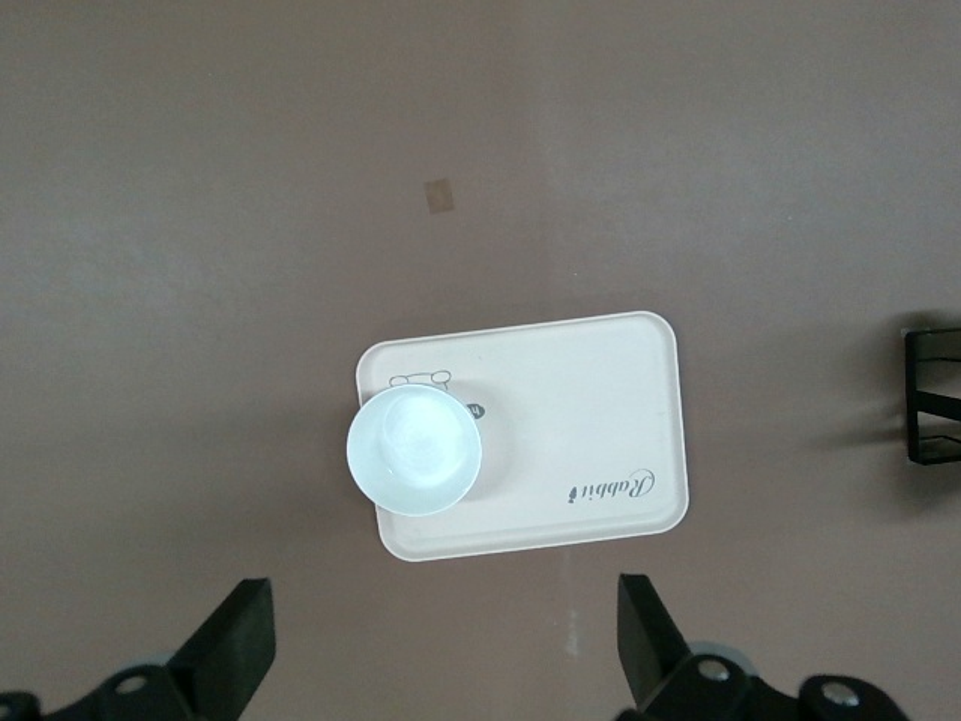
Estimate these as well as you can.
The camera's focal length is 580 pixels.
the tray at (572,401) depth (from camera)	22.3 inches
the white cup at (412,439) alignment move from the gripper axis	left: 2.4 inches; down: 1.6 inches
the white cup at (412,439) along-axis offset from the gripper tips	15.3 inches
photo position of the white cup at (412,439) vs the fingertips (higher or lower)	higher
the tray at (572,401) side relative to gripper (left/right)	right
